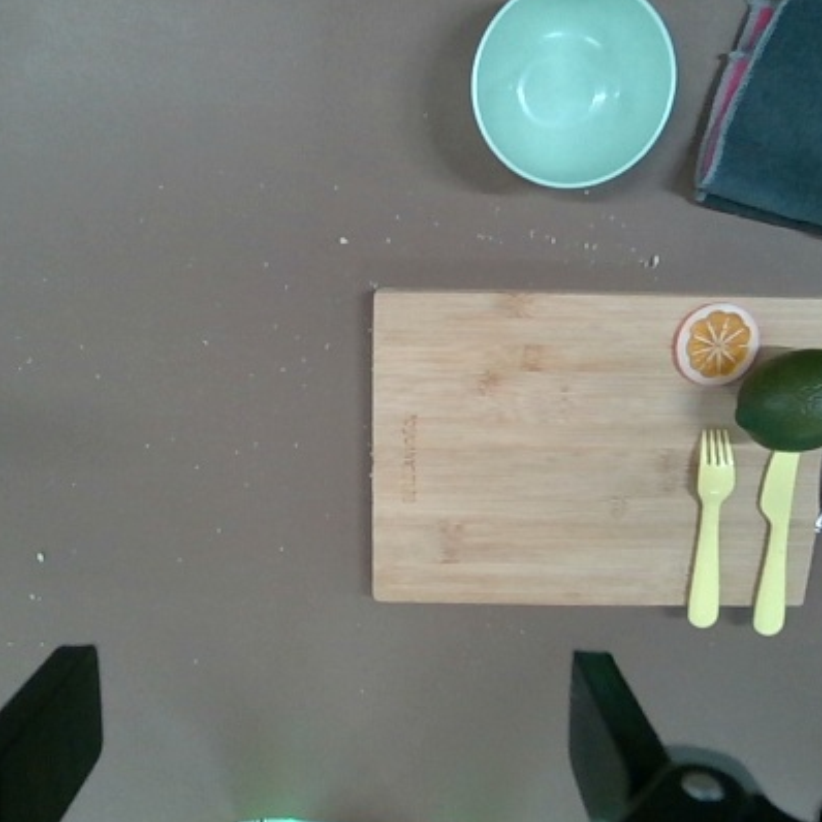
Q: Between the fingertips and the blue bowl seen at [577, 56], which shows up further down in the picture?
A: the fingertips
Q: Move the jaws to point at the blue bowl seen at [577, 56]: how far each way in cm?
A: right: 12.8 cm, up: 22.1 cm
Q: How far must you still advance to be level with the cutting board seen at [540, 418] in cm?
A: approx. 40.1 cm
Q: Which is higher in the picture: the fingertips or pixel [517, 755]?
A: the fingertips
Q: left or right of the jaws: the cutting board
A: right
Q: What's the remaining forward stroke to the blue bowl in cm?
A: approx. 36.0 cm
